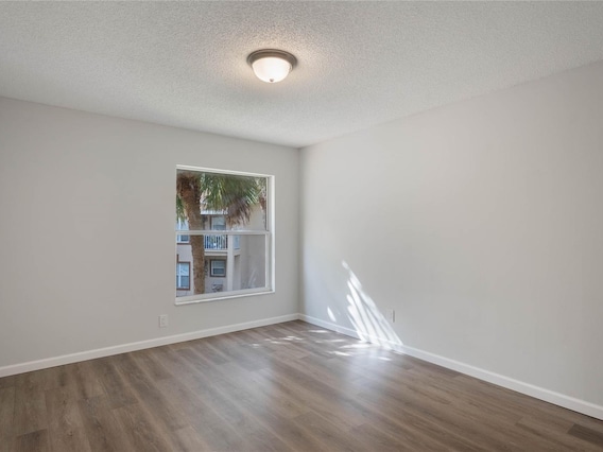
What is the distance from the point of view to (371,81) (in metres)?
2.88

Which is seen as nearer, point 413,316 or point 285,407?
point 285,407

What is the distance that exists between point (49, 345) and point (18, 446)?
1400mm

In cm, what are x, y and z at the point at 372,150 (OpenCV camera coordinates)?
(83, -89, 418)

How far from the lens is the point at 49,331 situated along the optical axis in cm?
347

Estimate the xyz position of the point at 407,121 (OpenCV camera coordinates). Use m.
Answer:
(1.12, -1.11, 3.79)

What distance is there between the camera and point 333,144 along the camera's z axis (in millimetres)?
4714

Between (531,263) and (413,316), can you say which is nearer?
(531,263)

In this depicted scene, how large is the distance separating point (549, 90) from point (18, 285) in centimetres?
480

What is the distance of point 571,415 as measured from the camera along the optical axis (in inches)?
99.0

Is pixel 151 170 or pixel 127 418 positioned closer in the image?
pixel 127 418

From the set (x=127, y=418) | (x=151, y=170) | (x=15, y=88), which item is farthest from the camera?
(x=151, y=170)

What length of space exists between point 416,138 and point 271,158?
2.10 m

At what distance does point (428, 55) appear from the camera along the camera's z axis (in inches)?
96.7

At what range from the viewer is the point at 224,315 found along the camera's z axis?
461 cm

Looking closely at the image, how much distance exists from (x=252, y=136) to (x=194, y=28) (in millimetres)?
2454

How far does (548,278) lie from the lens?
274cm

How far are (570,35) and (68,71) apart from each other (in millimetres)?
3475

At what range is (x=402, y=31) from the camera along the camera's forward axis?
2.17 meters

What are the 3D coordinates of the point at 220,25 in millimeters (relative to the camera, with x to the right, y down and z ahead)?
(-479, -1185, 2143)

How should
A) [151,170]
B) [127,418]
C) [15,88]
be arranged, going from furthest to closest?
[151,170] > [15,88] > [127,418]

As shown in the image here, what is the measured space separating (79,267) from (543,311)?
4.19 m

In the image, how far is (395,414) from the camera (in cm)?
257
